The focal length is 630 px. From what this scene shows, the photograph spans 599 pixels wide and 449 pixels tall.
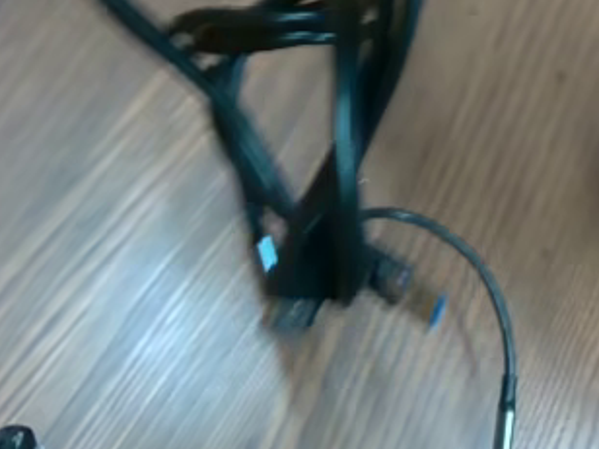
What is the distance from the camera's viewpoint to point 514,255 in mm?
380

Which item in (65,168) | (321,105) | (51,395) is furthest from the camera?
(321,105)

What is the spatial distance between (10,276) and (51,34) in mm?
150

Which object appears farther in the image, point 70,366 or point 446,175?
point 446,175

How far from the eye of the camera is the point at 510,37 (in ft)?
1.395

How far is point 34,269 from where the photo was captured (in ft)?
1.168

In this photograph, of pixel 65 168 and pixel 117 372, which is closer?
pixel 117 372

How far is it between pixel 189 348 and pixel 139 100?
15.2 centimetres

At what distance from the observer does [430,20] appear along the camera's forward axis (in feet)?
1.391

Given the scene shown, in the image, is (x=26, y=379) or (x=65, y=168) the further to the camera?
(x=65, y=168)

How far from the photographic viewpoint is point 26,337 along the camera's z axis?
34.5cm

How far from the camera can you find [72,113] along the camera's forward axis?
38.5 centimetres

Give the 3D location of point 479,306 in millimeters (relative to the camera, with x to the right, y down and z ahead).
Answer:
(108, 49, 368)

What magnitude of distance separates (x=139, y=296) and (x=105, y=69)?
0.142 m

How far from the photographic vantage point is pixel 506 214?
15.24 inches

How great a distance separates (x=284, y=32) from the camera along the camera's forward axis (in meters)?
0.181

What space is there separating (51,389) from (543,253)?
0.956ft

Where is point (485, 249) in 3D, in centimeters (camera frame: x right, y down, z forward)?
(11.4, 1.6, 37.9)

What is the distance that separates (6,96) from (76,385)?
17.4 centimetres

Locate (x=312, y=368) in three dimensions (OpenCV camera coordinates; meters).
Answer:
(0.008, 0.080, 0.351)

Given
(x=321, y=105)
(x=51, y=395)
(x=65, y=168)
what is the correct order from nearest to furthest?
(x=51, y=395)
(x=65, y=168)
(x=321, y=105)

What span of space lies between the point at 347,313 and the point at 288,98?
5.47 inches

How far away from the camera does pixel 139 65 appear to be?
15.63 inches
